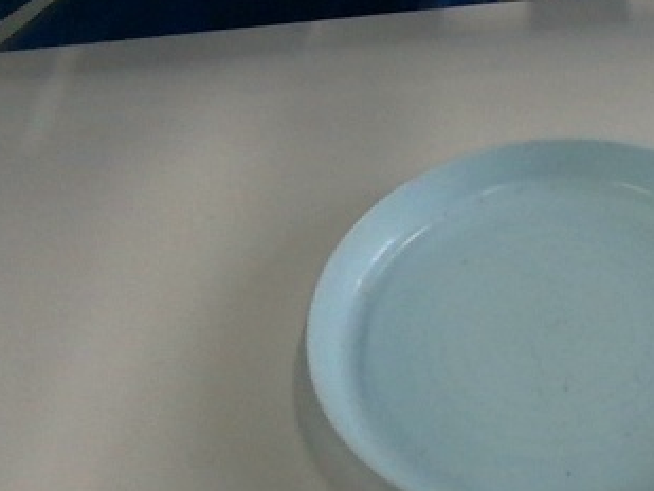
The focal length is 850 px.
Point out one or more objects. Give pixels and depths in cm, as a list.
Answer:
- pale blue plate (561, 331): 32.0 cm

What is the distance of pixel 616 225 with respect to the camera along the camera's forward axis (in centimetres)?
35.3

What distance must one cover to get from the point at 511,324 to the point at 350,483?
0.089 meters

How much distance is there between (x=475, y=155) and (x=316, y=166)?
0.295 ft

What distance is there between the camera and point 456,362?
32.2 centimetres

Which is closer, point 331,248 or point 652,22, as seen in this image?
point 331,248

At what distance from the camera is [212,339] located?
0.368 meters

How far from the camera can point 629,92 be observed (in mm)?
422

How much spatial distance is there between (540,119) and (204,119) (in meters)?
0.182

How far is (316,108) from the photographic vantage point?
0.471 m

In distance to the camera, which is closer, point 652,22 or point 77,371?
point 77,371

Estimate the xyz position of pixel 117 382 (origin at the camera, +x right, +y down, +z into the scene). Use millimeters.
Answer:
(-85, 57, 365)

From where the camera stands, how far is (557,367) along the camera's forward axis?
0.309 metres

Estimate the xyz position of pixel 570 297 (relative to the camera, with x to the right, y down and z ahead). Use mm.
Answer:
(97, 20, 332)

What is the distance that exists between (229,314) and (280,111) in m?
0.143

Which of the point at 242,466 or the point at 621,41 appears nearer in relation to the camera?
the point at 242,466

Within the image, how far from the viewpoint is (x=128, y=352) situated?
376 millimetres

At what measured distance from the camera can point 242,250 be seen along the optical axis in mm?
404
